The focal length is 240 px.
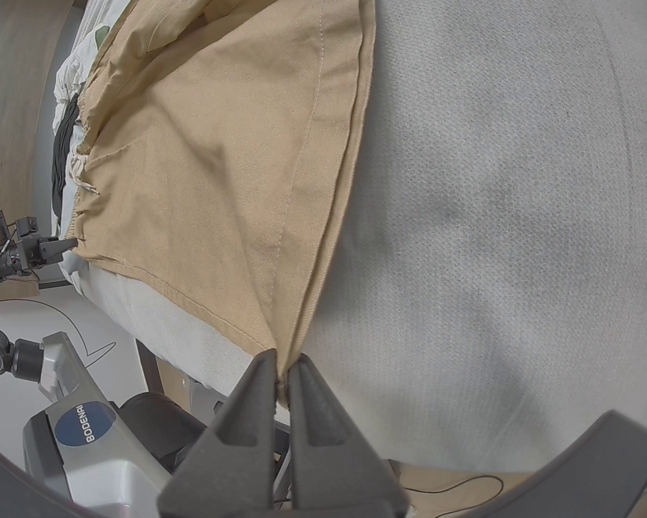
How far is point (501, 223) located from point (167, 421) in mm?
402

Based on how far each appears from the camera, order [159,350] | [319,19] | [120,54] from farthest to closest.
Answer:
[159,350] > [120,54] > [319,19]

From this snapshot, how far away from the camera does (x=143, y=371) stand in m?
1.02

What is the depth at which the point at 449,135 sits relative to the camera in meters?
0.08

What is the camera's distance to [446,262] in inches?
3.76

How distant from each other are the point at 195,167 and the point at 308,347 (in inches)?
5.39

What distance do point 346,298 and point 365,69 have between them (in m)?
0.10

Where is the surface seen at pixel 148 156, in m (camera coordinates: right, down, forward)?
(-0.159, -0.092, 0.168)

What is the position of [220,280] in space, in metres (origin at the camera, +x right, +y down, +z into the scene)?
(-0.066, 0.015, 0.146)

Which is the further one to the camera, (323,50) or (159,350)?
(159,350)

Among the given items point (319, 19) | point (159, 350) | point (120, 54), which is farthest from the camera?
point (159, 350)

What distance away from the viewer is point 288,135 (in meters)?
0.10

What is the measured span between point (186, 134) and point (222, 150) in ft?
0.14

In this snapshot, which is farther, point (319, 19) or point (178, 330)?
point (178, 330)

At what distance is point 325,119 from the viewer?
9.2 cm

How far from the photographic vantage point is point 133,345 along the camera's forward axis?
0.98 m

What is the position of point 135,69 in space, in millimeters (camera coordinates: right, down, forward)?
(-175, -179, 139)

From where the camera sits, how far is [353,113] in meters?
0.09

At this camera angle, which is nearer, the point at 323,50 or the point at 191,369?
the point at 323,50

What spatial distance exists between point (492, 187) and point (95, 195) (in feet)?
1.29

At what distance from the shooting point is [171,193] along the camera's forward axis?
0.16m

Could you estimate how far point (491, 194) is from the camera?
8.3cm

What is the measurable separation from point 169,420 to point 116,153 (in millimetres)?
356
